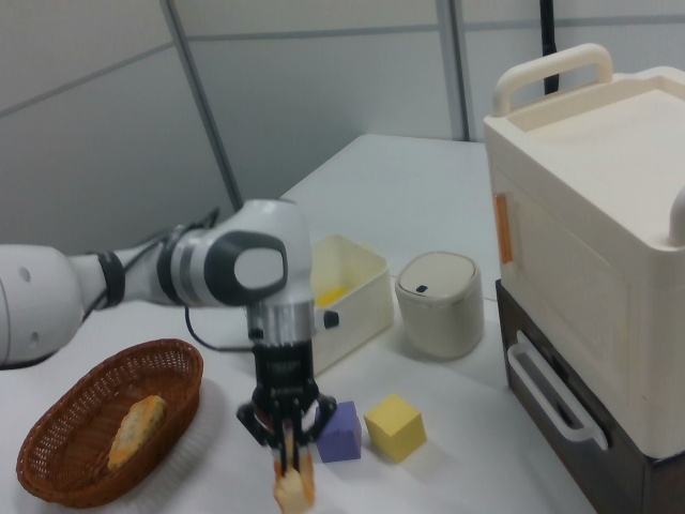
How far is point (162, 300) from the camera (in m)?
0.79
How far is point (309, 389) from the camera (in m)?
0.83
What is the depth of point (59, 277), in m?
0.56
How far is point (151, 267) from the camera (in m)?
0.76
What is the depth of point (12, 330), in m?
0.54
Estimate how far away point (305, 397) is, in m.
0.83
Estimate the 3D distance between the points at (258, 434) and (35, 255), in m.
0.38
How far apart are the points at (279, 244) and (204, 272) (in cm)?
10.1
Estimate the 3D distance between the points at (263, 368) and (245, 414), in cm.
7.0
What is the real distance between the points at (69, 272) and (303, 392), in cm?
35.4
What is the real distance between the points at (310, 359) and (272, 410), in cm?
8.0
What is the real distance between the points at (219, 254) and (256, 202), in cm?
10.0
